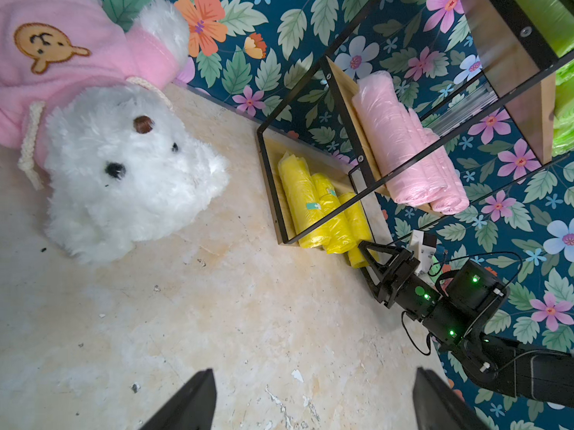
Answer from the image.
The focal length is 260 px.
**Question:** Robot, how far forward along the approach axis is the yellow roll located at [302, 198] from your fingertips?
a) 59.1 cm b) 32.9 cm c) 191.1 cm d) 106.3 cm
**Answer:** b)

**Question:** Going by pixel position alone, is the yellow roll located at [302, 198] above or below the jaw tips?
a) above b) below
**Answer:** a)

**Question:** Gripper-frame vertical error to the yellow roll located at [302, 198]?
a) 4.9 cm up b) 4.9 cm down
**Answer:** b)

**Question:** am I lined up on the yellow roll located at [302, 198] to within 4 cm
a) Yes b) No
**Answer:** b)

